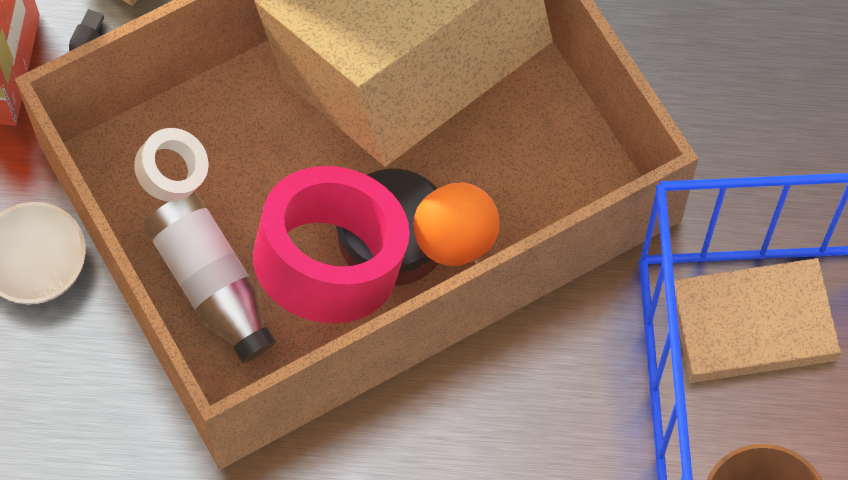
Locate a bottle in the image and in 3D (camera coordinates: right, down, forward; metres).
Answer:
(210, 274), at (-0.157, 0.025, 1.719)

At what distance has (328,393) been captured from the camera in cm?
169.9

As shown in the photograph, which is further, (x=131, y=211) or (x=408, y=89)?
(x=131, y=211)

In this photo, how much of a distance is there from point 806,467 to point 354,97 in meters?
0.410

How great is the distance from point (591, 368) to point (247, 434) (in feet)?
0.868

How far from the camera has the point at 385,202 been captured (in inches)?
67.09

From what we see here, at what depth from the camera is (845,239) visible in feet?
5.863

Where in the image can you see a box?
[755, 320]

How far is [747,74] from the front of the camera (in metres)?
1.839

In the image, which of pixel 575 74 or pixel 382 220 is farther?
pixel 575 74

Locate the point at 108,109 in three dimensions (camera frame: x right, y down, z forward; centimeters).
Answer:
(-24.4, -10.1, 180.6)

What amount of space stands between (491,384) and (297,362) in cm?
18.4

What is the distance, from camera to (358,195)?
5.613 feet

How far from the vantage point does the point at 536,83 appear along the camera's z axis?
183.3cm

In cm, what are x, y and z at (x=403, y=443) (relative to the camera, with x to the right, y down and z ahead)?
(-1.5, 15.0, 172.7)

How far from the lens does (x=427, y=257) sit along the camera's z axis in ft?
5.719

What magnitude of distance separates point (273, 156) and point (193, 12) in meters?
0.136

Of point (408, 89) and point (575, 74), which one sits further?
point (575, 74)

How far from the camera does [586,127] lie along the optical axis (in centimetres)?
181.9
